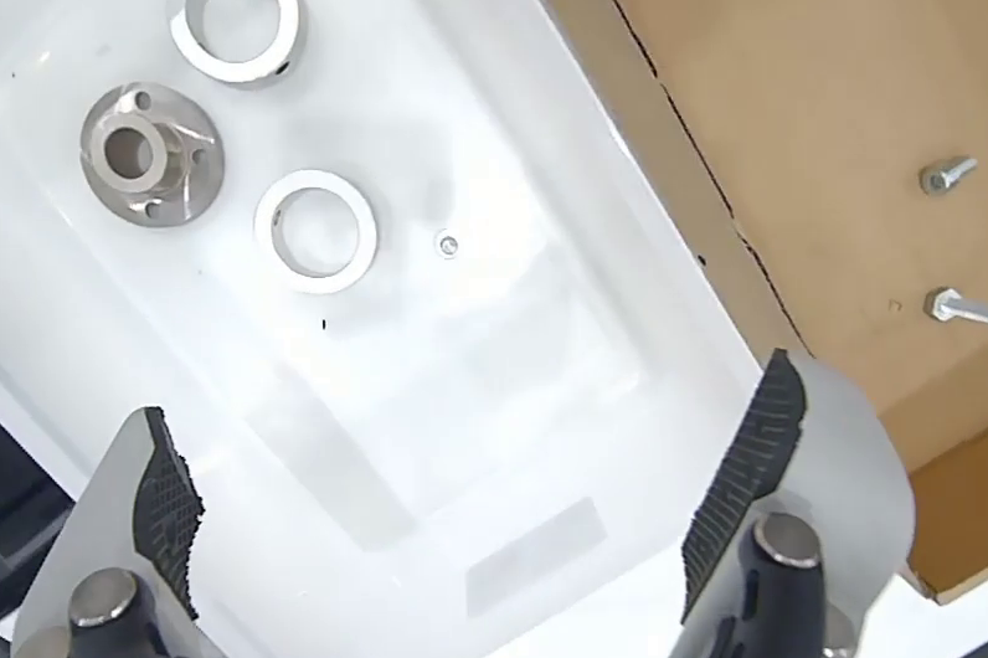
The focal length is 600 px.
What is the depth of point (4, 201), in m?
0.250
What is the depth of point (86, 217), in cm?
25.3
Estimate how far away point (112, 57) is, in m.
0.234
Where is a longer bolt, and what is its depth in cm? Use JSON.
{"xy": [972, 312], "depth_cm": 24.5}
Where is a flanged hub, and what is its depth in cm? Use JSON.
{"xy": [149, 154], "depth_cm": 22.7}
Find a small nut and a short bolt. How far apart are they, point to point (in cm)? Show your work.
Small nut: at (449, 243), depth ≈ 25.7 cm
Short bolt: at (947, 175), depth ≈ 24.1 cm
Offset in the image plane ≈ 21.7 cm
Depth offset = 25.7 − 24.1 = 1.6 cm
Distance = √(offset in the image plane² + depth offset²) = √(21.7² + 1.6²) = 21.8 cm
